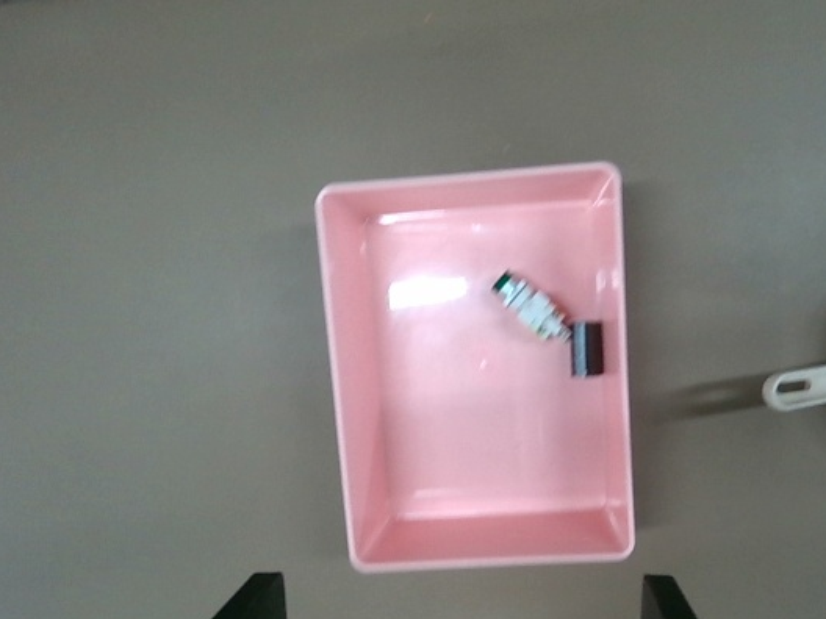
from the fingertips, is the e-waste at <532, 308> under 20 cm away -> No
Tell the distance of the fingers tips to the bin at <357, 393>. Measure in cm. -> 38.7 cm
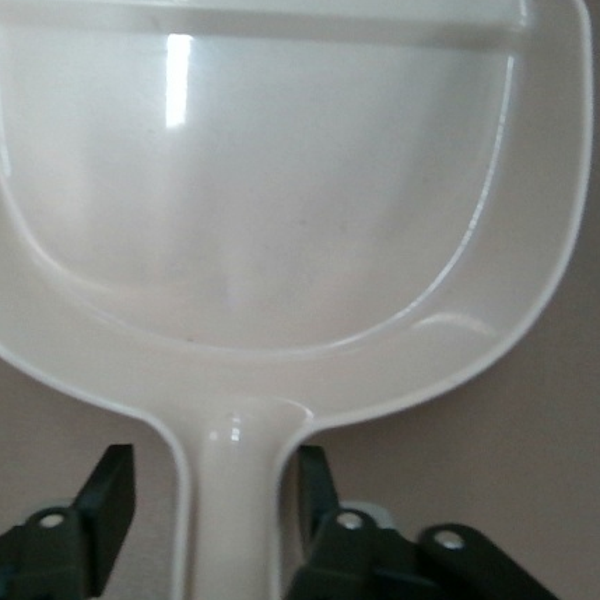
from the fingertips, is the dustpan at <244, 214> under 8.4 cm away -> No
